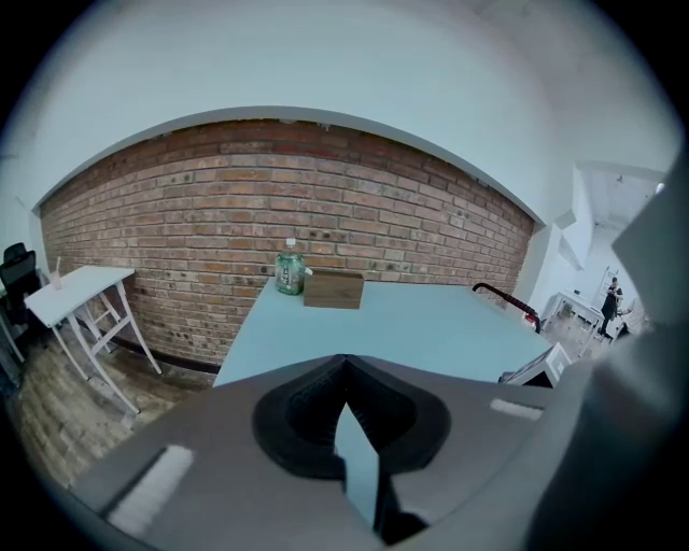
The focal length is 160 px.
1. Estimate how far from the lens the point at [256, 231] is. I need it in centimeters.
63.5 cm
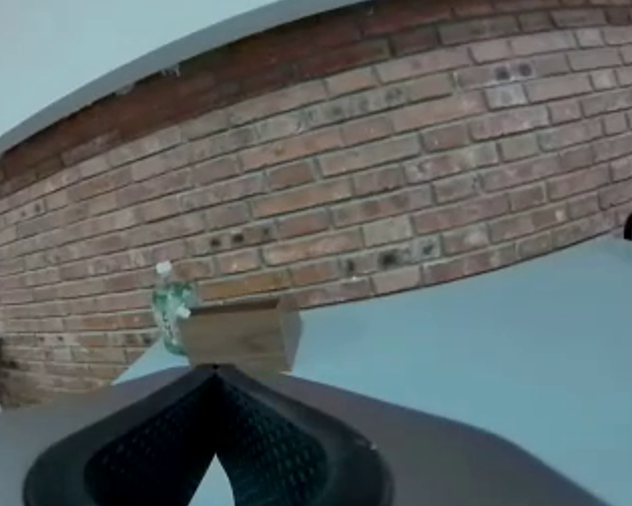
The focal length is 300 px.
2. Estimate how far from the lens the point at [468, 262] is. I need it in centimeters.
72.7 cm
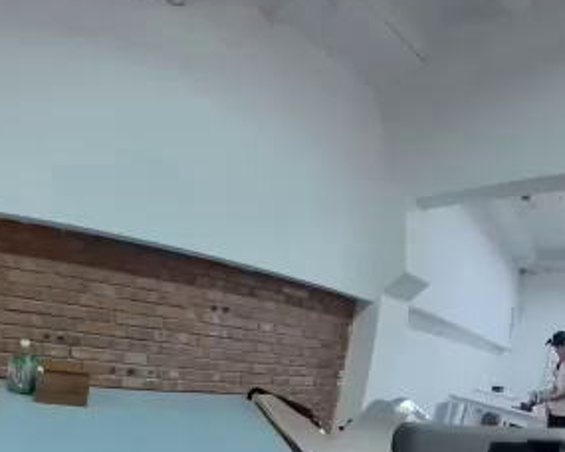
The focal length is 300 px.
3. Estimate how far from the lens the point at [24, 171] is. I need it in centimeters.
84.5 cm
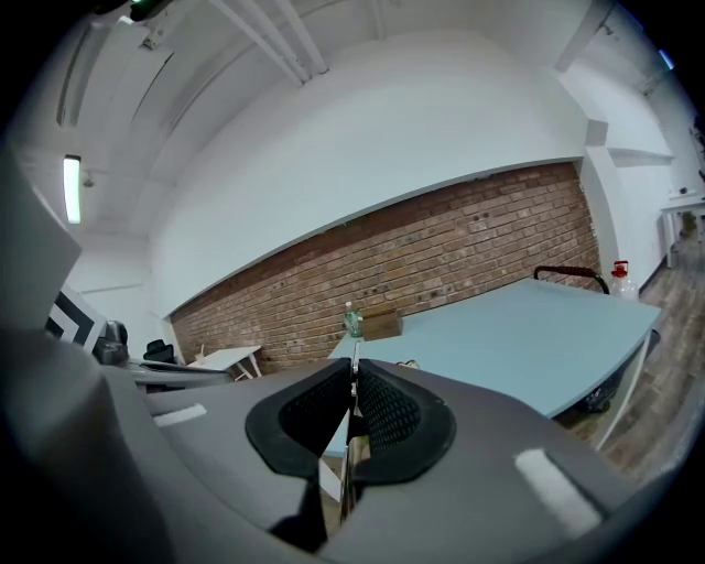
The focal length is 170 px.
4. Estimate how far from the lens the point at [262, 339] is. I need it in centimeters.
132.4 cm
